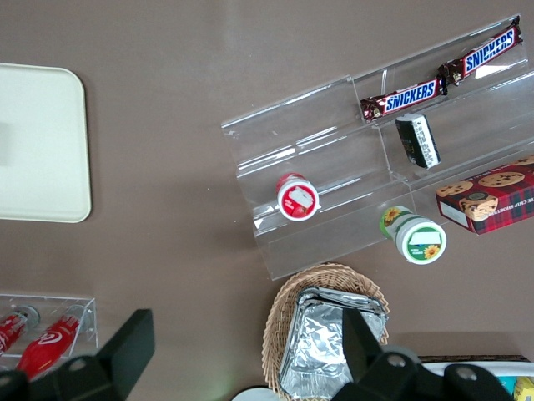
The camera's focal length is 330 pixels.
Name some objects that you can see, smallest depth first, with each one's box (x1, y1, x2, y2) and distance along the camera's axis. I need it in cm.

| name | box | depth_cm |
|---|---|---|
| white green-lidded container | [380, 206, 446, 265] | 35.9 |
| white red-lidded container | [276, 173, 320, 221] | 40.6 |
| chocolate bar | [360, 76, 446, 122] | 50.1 |
| foil-wrapped package | [279, 287, 387, 399] | 57.2 |
| clear plastic tray | [222, 18, 534, 279] | 58.6 |
| wicker basket | [262, 263, 390, 400] | 62.2 |

